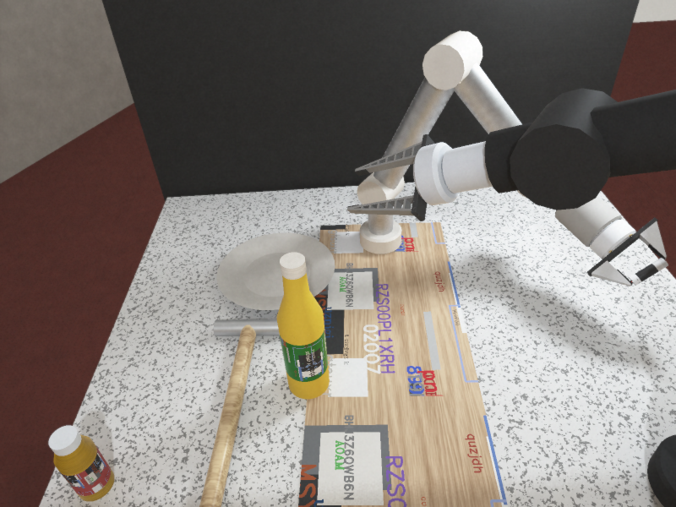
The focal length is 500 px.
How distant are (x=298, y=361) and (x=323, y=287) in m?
0.22

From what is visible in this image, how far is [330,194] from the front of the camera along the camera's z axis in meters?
1.13

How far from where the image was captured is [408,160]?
1.944 ft

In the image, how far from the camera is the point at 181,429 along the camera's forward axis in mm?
684

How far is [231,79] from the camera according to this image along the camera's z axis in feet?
3.27

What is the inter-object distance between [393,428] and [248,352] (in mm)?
241

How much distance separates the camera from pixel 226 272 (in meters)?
0.91

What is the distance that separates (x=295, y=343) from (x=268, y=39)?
0.61 metres

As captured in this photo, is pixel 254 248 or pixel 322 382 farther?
pixel 254 248

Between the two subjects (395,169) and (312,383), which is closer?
(312,383)

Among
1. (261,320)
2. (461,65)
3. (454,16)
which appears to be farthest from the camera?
(454,16)

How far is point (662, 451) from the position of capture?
59.2 centimetres

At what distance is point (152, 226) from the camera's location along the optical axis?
2.52 m

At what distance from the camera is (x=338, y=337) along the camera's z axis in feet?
2.61

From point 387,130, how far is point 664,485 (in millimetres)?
780

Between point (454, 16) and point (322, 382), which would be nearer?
point (322, 382)

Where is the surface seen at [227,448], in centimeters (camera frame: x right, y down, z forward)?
(-14.0, 24.6, 63.6)

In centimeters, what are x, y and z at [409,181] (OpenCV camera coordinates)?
(16.5, -16.7, 116.1)

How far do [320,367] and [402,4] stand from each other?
67.5cm

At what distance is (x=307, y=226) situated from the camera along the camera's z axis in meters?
1.04

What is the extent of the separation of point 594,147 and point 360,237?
0.57 m

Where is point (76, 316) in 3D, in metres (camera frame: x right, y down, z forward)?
(-1.066, 0.257, 2.049)

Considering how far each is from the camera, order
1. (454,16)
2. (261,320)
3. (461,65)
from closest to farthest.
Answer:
(461,65) → (261,320) → (454,16)
